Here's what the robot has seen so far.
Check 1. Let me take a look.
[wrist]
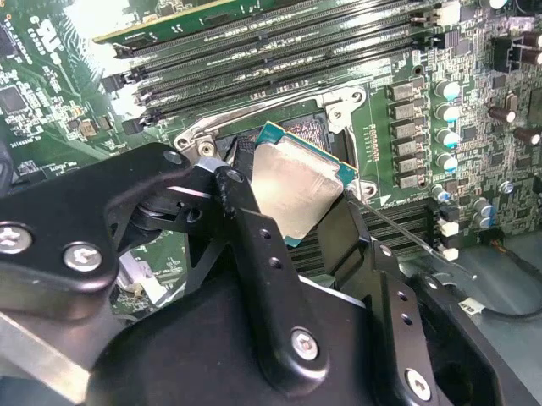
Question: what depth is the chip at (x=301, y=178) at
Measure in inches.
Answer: Maybe 5.6 inches.

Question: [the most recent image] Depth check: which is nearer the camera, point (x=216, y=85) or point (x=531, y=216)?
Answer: Point (x=216, y=85) is nearer.

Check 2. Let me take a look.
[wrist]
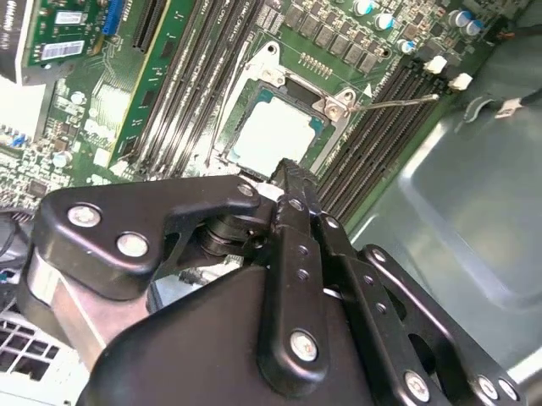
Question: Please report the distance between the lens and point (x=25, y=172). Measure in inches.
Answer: Somewhere near 9.1 inches.

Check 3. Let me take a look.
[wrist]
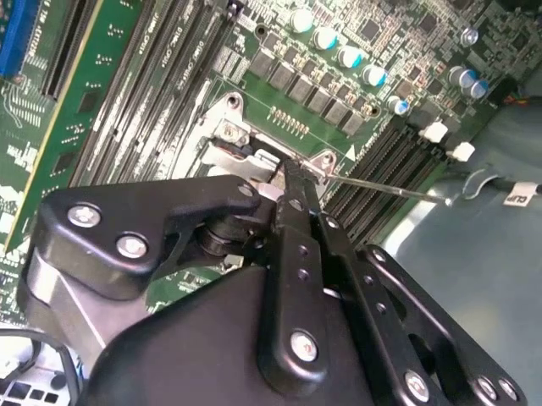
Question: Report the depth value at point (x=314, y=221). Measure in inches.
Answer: About 5.0 inches.

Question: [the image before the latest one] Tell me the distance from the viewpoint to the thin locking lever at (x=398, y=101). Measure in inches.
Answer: Maybe 8.4 inches.

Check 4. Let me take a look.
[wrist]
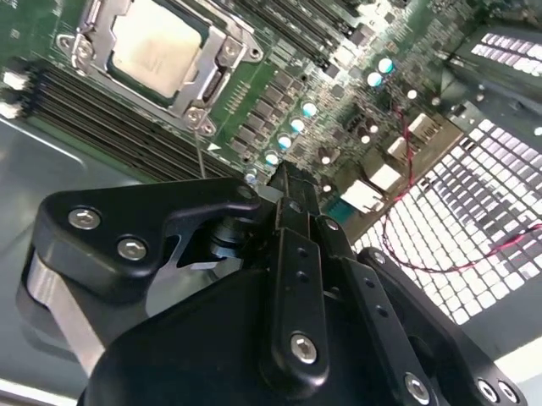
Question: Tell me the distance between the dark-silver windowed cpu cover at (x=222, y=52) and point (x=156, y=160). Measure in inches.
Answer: It's about 3.4 inches.

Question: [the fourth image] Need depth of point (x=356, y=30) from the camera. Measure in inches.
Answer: The depth is 6.8 inches.

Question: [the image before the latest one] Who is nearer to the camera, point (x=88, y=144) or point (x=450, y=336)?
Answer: point (x=450, y=336)

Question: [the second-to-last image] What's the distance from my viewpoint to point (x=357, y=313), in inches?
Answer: The depth is 3.2 inches.

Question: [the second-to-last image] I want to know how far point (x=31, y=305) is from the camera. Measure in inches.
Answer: Point (x=31, y=305) sits about 2.9 inches away.

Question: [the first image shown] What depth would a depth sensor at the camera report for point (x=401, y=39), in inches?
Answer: Maybe 6.2 inches.

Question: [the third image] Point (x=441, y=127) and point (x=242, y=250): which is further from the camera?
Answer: I think point (x=441, y=127).

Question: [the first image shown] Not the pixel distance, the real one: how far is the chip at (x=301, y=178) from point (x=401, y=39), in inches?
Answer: 3.3 inches

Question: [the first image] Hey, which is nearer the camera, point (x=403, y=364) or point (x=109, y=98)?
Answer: Point (x=403, y=364), by the look of it.

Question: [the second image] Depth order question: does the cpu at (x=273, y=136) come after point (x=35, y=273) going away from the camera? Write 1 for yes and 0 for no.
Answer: 1

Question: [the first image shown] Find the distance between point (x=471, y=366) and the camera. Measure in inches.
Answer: Depth: 3.5 inches.

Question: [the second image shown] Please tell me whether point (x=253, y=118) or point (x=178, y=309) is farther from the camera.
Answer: I'd go with point (x=253, y=118).

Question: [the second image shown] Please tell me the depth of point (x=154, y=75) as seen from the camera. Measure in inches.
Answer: Close to 7.3 inches.

